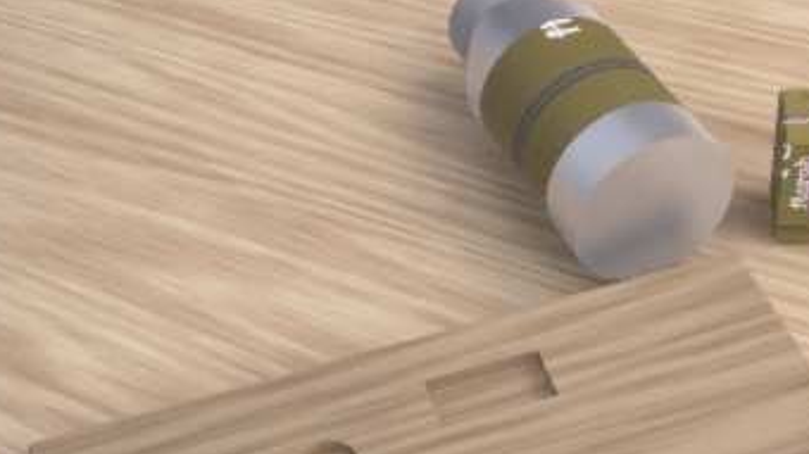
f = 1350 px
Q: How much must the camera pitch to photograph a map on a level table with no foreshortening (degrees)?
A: Approx. 47°
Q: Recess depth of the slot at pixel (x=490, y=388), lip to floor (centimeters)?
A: Approx. 0.4 cm
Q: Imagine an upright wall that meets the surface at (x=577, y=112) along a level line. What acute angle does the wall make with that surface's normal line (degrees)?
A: Approx. 27°
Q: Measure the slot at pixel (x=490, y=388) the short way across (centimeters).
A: Approx. 1.4 cm
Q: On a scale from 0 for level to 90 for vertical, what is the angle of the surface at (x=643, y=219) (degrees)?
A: Approx. 90°
